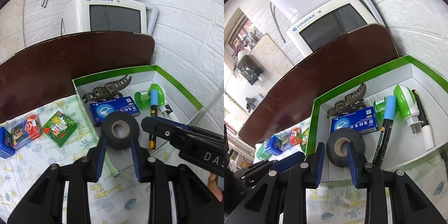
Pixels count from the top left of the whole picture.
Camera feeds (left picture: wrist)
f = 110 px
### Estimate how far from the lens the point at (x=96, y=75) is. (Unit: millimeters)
232 millimeters

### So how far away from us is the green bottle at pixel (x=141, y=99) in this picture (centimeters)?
23 centimeters

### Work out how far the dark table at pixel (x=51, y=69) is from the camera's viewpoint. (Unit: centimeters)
18 centimeters

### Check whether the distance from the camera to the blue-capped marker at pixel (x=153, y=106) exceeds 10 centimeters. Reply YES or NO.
YES

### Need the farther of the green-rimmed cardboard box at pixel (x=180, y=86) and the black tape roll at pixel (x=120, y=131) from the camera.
the green-rimmed cardboard box

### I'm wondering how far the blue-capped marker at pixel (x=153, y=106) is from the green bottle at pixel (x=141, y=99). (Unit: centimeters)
3 centimeters

